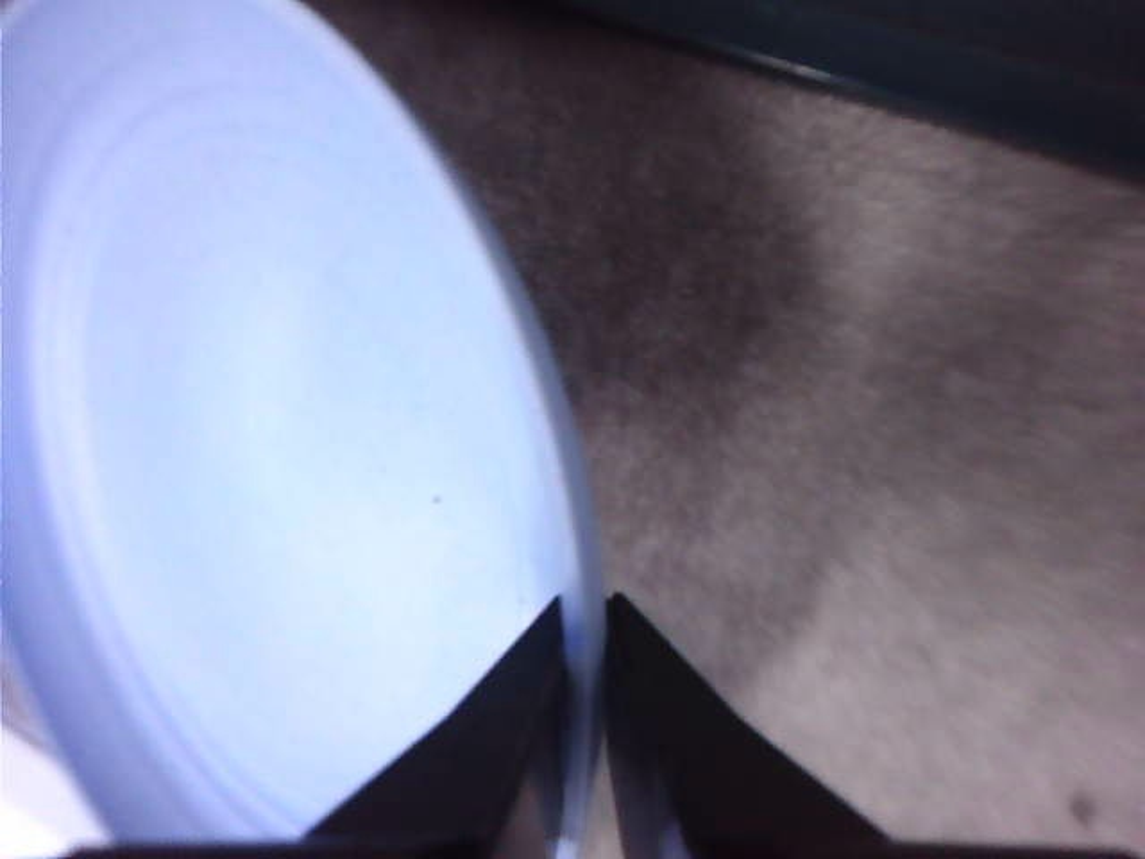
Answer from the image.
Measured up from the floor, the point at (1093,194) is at 0 mm.
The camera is 152 mm above the floor.
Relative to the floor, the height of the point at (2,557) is 20 mm.
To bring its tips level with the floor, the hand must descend 41 mm.
